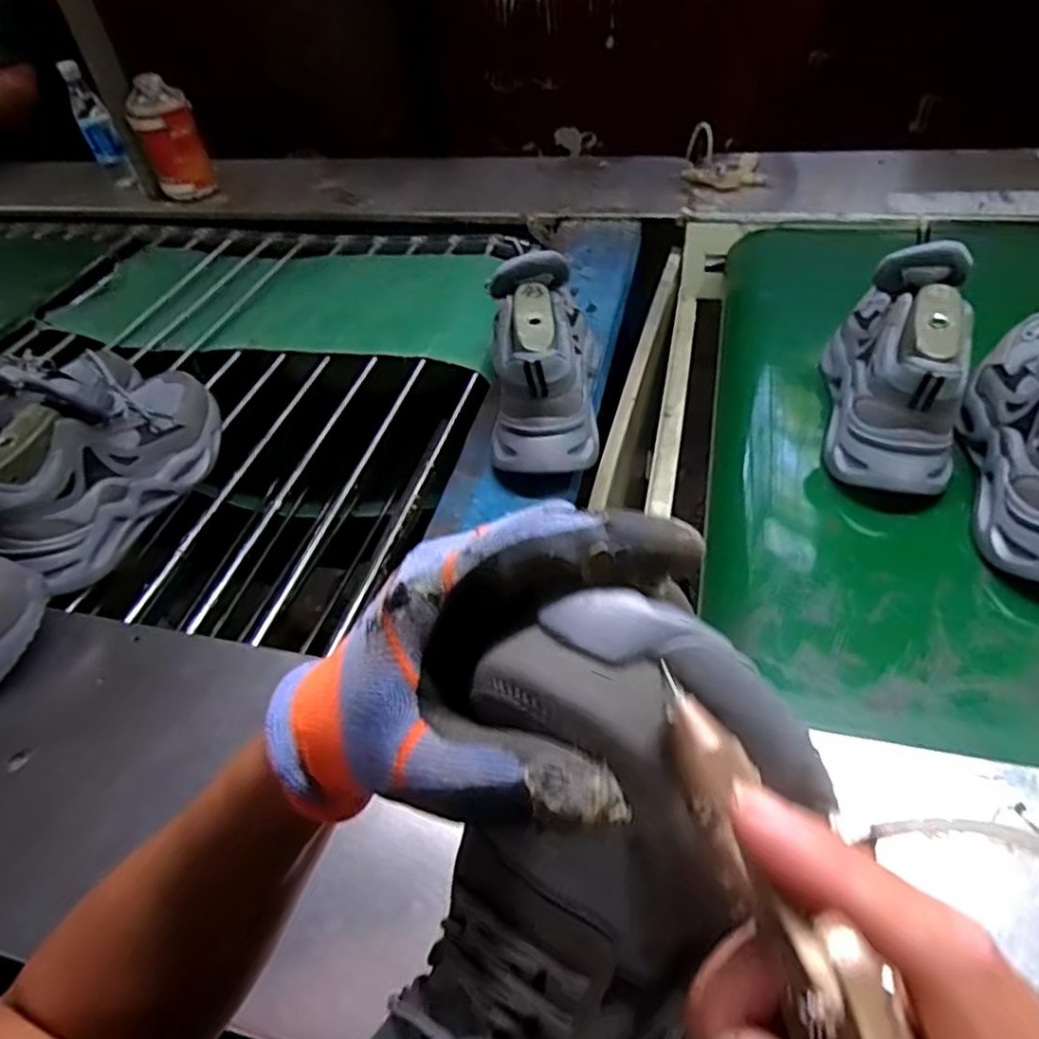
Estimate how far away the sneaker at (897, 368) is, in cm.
64.7
